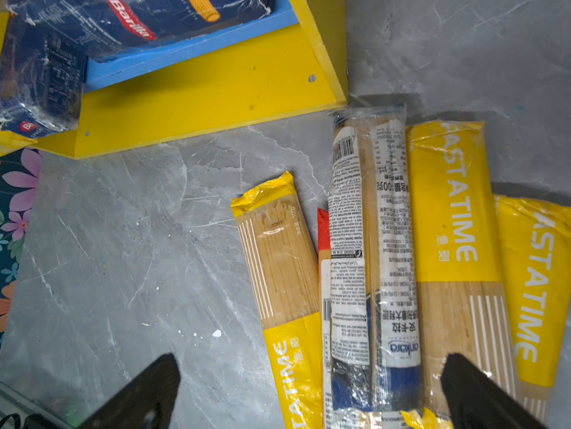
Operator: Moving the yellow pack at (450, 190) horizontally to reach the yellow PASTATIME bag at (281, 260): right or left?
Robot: left
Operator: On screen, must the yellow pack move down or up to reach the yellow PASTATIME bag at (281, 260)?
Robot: down
